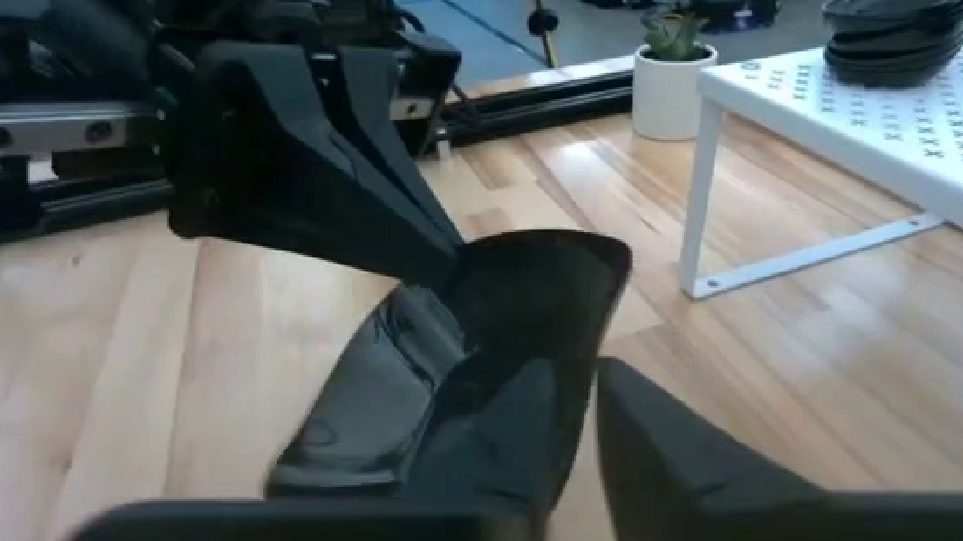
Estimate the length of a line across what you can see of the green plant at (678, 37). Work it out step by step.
Actual size ~ 4.7 cm
Endpoints: (646, 37), (696, 37)
Apparent size = 696 - 646 = 50 px
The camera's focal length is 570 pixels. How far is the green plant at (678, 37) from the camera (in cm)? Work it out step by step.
Depth = focal length * actual size / apparent size = 570 * 4.7 / 50 = 53.6 cm
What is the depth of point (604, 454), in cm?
9.7
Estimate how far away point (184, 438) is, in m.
0.285
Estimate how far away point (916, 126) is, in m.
0.211
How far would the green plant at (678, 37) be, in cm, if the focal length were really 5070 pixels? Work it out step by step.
Depth = focal length * actual size / apparent size = 5070 * 4.7 / 50 = 476.6 cm
